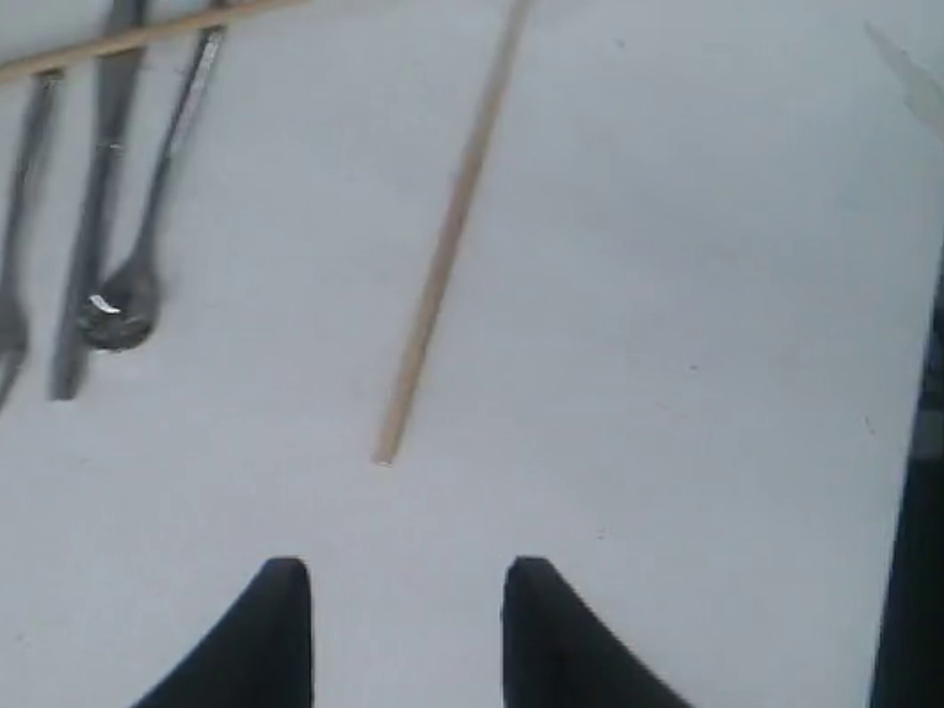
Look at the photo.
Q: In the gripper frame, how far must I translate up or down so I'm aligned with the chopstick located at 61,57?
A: The TCP, moving up or down in the gripper frame to center on the chopstick located at 61,57, needs to go 7.1 cm up.
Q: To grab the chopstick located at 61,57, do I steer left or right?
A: With the gripper as reference, the chopstick located at 61,57 sits to the left.
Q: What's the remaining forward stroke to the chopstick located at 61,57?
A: Moving straight along its axis, the tool tip reaches the level of the chopstick located at 61,57 after 30.2 cm.
